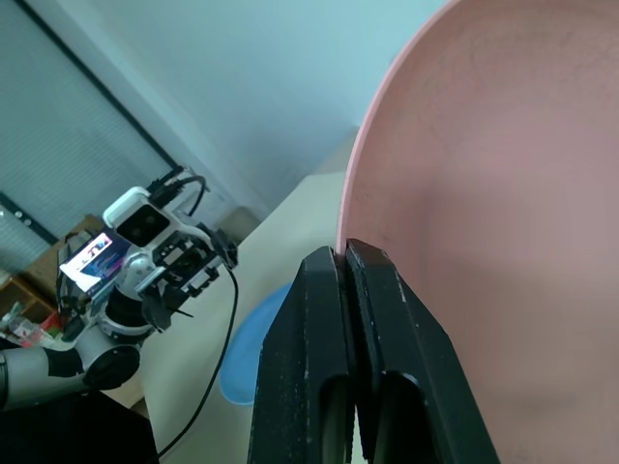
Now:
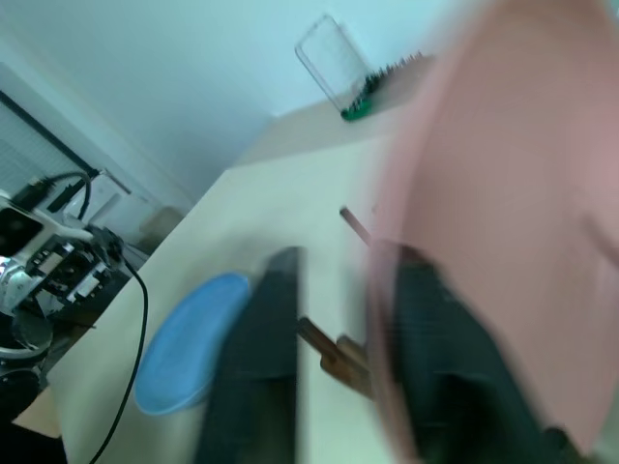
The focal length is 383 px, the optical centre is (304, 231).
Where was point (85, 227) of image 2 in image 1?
[198, 225]
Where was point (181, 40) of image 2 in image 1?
[274, 52]
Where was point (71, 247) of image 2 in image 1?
[190, 244]
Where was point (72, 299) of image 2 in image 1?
[185, 289]
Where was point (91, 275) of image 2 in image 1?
[203, 270]
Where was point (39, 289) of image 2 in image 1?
[160, 278]
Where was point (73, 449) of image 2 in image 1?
[158, 418]
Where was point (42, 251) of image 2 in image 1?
[168, 245]
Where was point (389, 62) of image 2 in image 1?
hidden
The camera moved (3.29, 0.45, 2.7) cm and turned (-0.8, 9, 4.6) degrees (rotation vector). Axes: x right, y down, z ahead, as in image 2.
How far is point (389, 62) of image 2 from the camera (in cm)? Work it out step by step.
Match in image 1: hidden, so can't triangulate
Depth ≈ 71.9 cm
